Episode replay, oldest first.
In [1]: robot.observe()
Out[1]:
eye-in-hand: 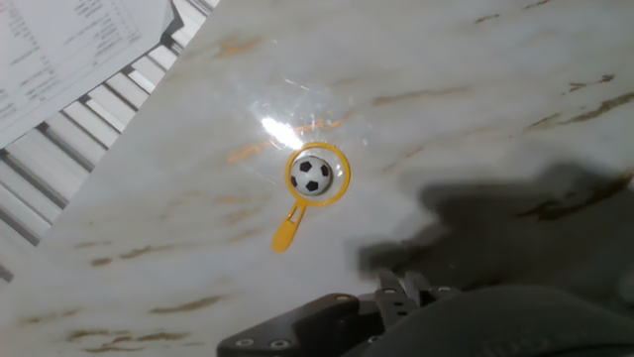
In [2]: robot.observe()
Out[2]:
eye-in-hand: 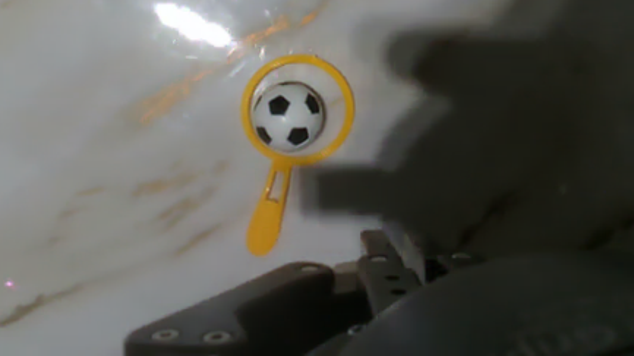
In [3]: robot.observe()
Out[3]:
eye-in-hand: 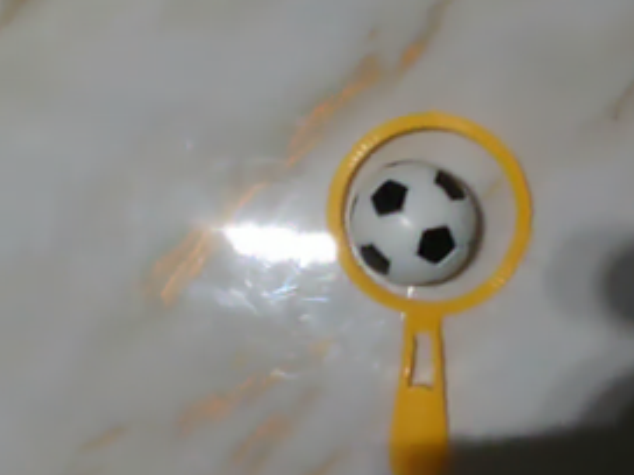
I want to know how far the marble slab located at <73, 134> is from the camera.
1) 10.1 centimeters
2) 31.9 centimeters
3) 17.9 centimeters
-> 2) 31.9 centimeters
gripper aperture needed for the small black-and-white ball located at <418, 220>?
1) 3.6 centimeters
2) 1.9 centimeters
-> 1) 3.6 centimeters
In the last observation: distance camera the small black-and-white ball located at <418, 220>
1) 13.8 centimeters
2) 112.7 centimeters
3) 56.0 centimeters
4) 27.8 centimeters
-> 4) 27.8 centimeters
